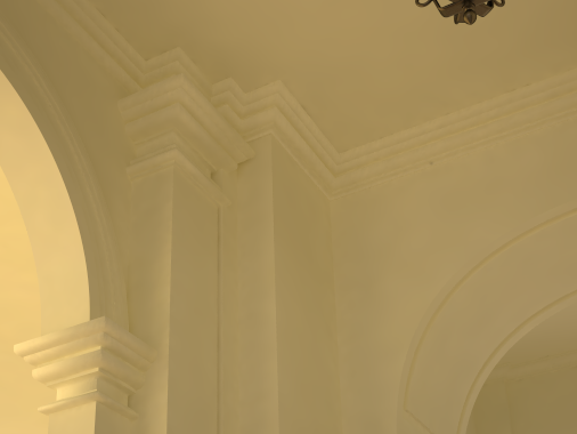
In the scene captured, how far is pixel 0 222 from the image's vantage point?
9245 millimetres

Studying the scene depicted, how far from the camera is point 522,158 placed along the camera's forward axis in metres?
7.75

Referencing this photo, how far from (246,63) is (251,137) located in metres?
0.57

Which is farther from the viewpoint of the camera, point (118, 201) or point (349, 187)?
point (349, 187)

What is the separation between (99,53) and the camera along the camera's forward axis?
7.14 m

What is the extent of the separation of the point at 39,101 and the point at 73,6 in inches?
37.4

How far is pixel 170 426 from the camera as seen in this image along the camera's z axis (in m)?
5.86

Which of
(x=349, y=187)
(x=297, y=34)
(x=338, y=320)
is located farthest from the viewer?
(x=349, y=187)

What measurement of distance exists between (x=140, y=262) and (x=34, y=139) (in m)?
1.03

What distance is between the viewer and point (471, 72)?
7689 millimetres

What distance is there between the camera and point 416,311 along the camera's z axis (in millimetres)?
7510

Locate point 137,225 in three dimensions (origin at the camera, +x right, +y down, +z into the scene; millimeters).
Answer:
(-1015, 63, 6815)

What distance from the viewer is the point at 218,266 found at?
7060mm

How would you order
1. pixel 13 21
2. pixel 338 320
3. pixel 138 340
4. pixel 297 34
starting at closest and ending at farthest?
pixel 138 340, pixel 13 21, pixel 297 34, pixel 338 320

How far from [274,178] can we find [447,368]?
2058 millimetres

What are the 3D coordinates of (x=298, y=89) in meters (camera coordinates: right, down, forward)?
(0.07, -0.94, 7.79)

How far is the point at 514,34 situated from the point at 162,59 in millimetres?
2512

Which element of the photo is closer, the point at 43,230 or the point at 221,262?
the point at 43,230

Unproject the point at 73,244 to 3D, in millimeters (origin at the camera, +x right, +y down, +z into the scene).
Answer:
(-1310, 174, 6165)

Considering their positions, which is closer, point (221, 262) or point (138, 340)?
point (138, 340)

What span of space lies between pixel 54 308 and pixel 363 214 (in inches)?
118

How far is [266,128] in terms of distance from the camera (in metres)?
7.74

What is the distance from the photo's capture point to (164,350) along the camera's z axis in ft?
20.1
